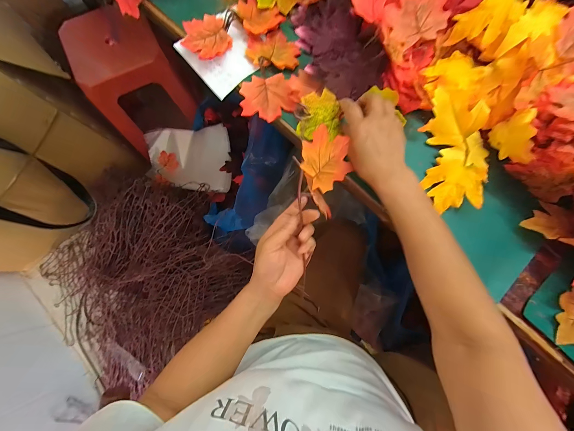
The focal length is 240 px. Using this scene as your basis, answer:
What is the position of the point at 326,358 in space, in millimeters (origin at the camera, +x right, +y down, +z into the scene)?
(57, 206, 351)

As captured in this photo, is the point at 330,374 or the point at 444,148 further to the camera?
the point at 444,148

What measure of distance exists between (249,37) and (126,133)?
0.744 metres

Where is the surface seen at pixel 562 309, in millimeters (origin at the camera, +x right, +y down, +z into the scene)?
(373, 127, 330)

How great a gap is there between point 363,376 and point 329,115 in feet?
1.245

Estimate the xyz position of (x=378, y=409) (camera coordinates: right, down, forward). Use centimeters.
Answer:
(10.1, 21.4, 26.9)

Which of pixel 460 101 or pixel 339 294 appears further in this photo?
pixel 339 294

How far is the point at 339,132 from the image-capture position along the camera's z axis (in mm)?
385

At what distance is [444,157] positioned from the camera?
372 mm

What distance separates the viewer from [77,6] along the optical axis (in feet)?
3.171

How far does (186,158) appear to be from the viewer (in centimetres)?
101.0

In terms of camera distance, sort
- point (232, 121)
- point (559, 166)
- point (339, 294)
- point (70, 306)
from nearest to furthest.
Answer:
point (559, 166) < point (339, 294) < point (232, 121) < point (70, 306)

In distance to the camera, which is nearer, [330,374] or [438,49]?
[330,374]

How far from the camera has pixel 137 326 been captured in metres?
0.929

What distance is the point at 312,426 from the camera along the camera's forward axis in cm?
24.1

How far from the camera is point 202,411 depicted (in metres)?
0.242

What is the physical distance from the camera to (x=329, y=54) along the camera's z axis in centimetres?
38.6

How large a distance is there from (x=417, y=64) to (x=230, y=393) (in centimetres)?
52.9

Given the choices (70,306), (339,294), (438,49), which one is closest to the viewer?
(438,49)

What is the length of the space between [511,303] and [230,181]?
2.686 feet

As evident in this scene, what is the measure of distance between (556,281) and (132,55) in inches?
42.94

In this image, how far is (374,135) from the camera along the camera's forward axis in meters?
0.335

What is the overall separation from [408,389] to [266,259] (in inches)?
16.83
